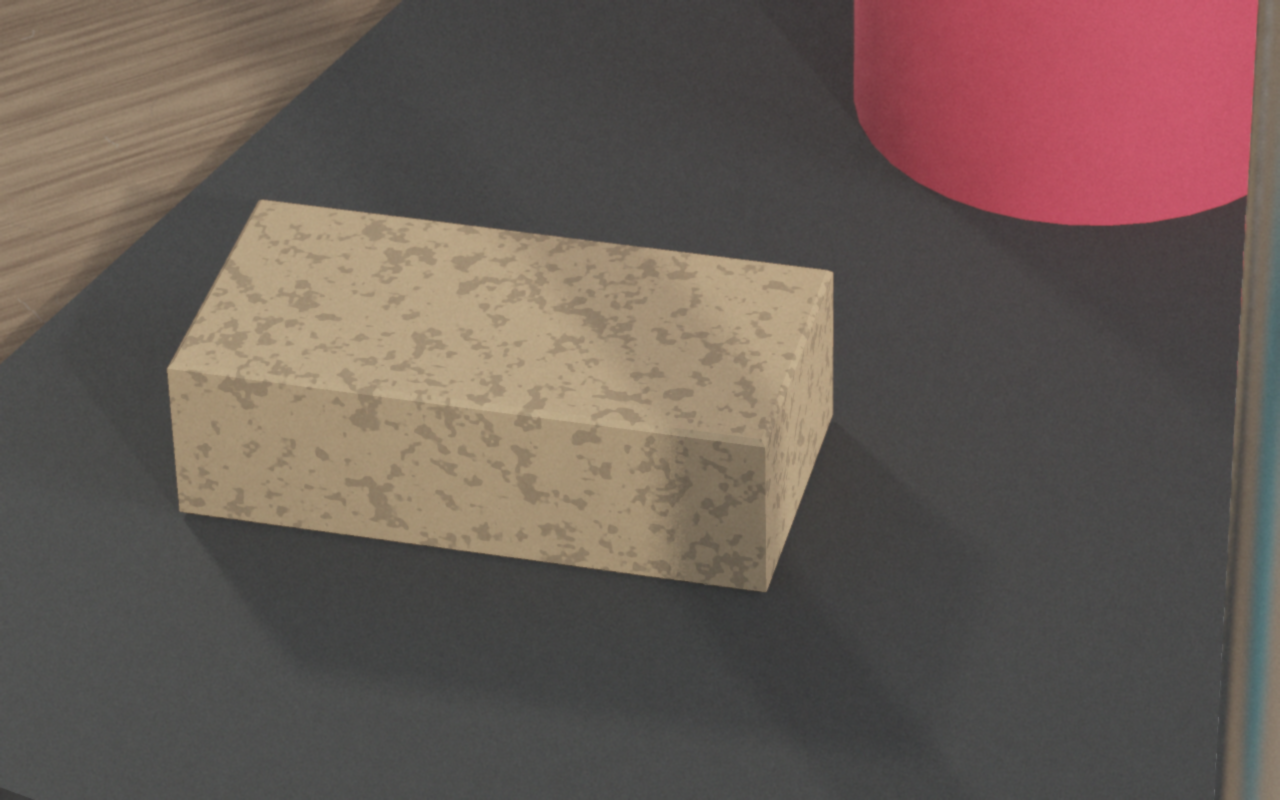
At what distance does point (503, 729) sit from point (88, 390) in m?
0.109

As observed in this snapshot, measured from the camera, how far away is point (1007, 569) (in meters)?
0.820

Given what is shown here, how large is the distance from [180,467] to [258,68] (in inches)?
5.38

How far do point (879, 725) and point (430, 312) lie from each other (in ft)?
0.319

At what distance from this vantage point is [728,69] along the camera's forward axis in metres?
0.934

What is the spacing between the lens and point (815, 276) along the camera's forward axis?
83.3 centimetres

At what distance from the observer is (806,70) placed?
93.3cm

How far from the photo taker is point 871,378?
0.860 meters

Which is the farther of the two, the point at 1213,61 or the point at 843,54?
the point at 843,54

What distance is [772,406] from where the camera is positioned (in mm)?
806

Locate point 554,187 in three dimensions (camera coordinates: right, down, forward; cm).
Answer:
(-1.4, -3.5, 90.6)

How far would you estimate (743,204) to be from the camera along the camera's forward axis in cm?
90.1

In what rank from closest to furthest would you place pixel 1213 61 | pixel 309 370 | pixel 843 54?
pixel 309 370, pixel 1213 61, pixel 843 54

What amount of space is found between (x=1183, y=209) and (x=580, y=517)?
0.135 metres

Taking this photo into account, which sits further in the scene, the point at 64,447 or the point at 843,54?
the point at 843,54

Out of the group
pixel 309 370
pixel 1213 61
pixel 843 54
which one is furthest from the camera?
pixel 843 54

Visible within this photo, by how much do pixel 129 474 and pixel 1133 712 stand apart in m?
0.163

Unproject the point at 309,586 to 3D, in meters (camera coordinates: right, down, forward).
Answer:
(-0.050, 0.028, 0.820)

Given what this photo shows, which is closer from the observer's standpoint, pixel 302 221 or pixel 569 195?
pixel 302 221

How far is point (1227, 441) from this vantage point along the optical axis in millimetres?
845

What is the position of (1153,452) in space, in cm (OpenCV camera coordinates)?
(7.9, 0.8, 84.3)

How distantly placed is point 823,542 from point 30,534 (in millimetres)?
121

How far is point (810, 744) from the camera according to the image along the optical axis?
0.787 metres
